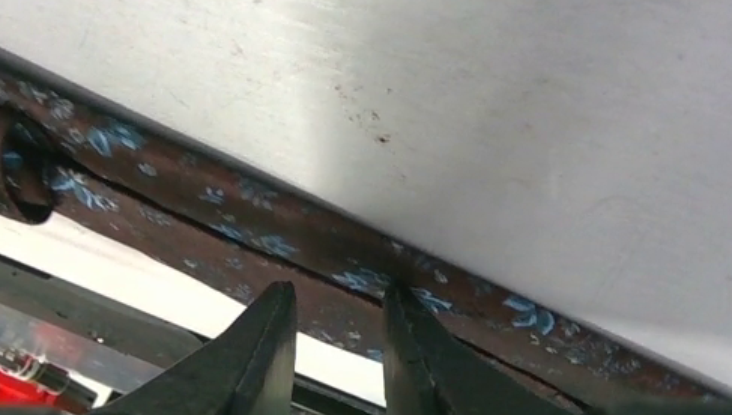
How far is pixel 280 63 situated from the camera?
95 millimetres

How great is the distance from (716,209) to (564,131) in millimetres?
24

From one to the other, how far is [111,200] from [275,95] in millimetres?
68

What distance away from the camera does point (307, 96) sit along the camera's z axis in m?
0.10

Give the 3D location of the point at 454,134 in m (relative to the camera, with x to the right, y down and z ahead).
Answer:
(0.013, -0.010, 0.095)

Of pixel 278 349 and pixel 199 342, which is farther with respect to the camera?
pixel 199 342

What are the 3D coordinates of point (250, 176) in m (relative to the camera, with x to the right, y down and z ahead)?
(-0.023, -0.006, 0.131)

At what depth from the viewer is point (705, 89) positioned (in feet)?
0.23

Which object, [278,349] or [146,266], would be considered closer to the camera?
[278,349]

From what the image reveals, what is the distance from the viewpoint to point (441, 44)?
0.08 meters

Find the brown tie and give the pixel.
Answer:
[169, 178]

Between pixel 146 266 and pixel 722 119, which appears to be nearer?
pixel 722 119

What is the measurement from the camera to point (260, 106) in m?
0.11

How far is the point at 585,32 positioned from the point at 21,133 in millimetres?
114

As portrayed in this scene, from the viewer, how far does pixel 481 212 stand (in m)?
0.11

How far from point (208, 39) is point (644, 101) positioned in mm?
60

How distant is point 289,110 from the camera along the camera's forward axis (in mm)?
105

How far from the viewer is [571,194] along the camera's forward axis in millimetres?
98
